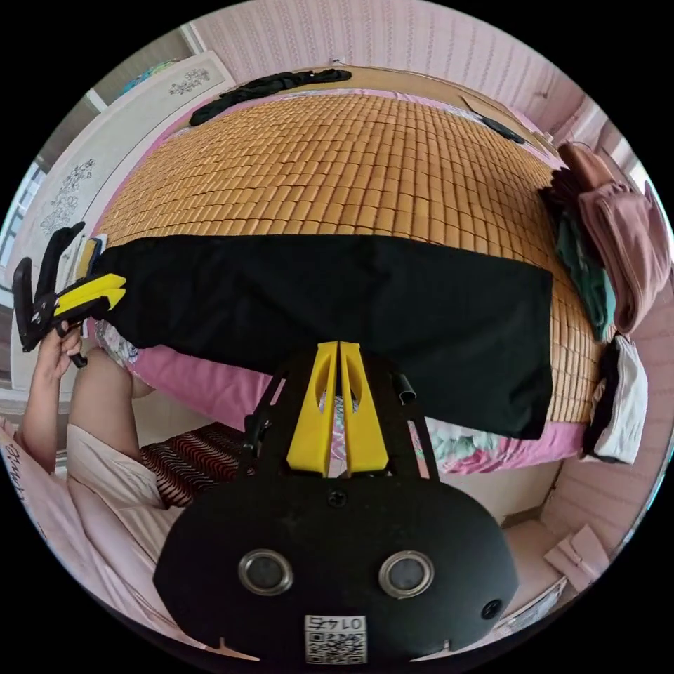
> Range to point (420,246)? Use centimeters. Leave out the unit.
20
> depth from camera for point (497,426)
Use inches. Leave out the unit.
7
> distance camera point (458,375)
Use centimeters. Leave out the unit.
18
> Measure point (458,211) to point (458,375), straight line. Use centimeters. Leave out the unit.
25
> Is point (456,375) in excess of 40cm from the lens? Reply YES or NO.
NO
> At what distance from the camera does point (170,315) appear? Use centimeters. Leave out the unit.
23
